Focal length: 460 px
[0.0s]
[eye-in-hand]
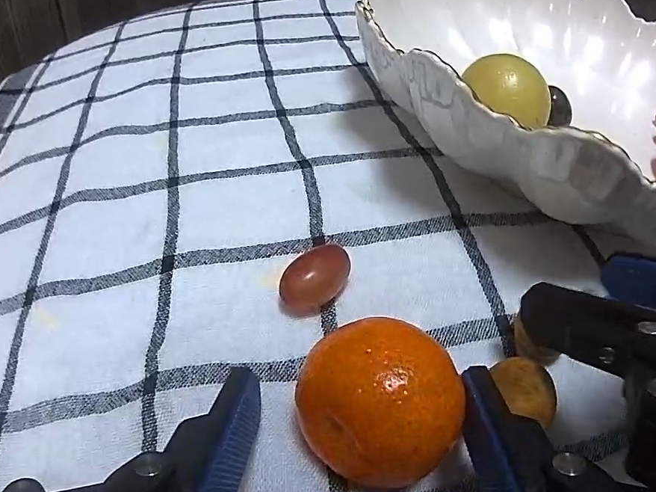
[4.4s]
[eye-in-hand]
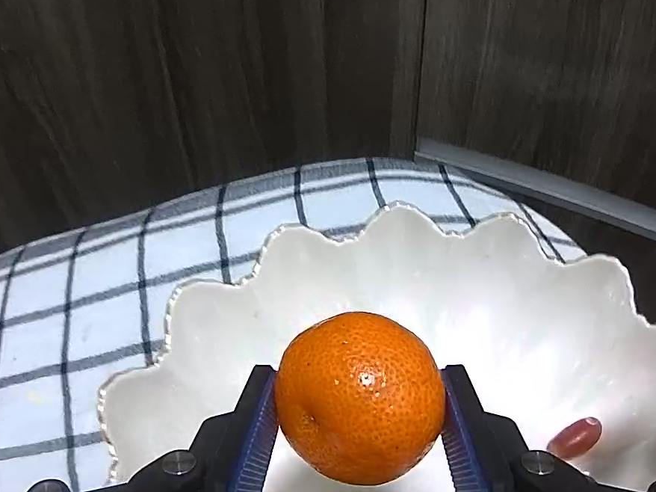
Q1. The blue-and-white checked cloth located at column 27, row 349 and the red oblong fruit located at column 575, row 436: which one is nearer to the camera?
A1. The red oblong fruit

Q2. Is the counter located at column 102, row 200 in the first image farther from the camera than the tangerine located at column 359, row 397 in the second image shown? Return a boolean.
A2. True

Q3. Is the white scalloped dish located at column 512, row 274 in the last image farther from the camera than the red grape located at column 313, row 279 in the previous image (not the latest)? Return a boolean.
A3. True

